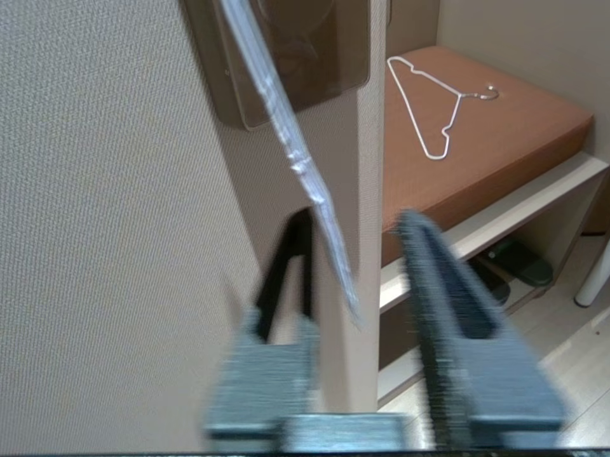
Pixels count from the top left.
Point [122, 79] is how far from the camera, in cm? 15.8 cm.
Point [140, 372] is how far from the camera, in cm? 25.1 cm.
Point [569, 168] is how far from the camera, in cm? 77.4 cm.
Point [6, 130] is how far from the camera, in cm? 14.7 cm.
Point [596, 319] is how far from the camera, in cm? 98.4 cm.
